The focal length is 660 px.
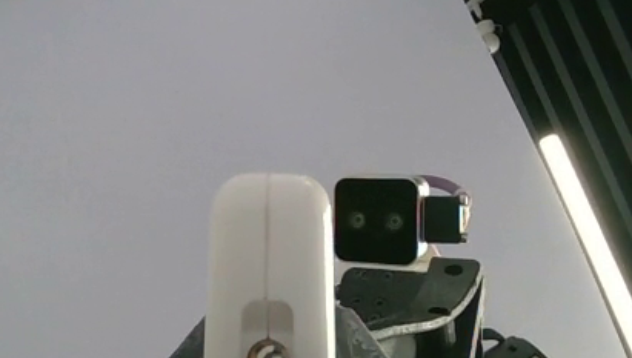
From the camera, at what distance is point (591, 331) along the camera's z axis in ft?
3.144

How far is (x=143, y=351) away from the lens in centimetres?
79.9

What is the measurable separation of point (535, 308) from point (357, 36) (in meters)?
0.464

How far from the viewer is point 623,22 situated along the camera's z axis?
224.0cm

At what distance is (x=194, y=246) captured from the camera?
2.757 ft

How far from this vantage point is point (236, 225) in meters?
0.086

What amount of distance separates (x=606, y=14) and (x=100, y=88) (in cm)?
192.1

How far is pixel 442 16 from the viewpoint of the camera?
0.997 metres

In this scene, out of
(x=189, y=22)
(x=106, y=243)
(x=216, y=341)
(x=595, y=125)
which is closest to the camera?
(x=216, y=341)

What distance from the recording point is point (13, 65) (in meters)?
0.828

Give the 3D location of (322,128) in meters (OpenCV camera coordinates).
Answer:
(0.007, -0.067, 0.916)

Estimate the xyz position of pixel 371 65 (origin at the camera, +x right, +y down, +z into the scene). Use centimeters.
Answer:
(7.7, -15.8, 95.3)

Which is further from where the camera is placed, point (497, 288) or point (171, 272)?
point (497, 288)

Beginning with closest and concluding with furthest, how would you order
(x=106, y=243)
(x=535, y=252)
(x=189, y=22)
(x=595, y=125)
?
(x=106, y=243) < (x=189, y=22) < (x=535, y=252) < (x=595, y=125)

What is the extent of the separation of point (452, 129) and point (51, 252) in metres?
0.569

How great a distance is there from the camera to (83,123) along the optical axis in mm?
836

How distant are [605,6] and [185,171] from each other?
1.874 meters

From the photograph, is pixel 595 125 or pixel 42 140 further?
pixel 595 125

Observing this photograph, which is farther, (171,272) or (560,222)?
(560,222)

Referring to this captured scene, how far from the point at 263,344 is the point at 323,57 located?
2.878ft

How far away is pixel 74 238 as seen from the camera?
2.641 ft

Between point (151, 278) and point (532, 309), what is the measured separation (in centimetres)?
53.5

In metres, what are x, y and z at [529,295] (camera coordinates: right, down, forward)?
(0.305, 0.169, 0.944)
